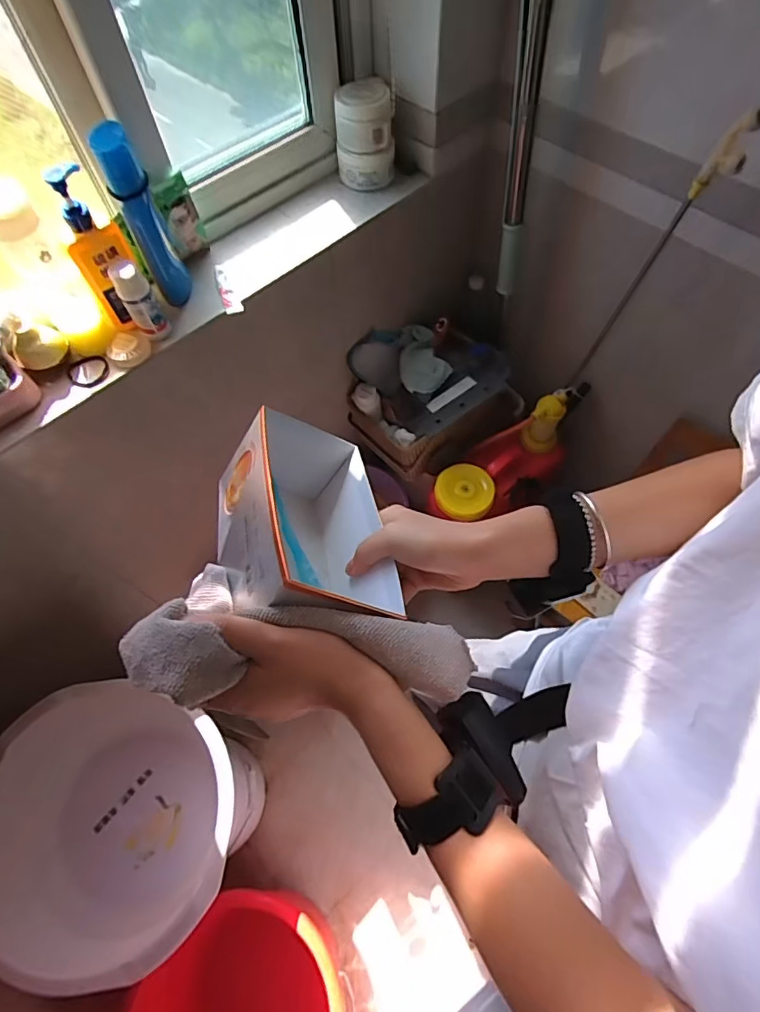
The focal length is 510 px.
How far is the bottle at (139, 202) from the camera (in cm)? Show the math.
Edges: (98, 123), (188, 301)
Actual size ~ 26.4 cm
Size in pixels = sqrt((188 - 98)**2 + (301 - 123)**2) = 199 px
Depth = focal length * actual size / size in pixels = 510 * 26.4 / 199 = 67.7 cm
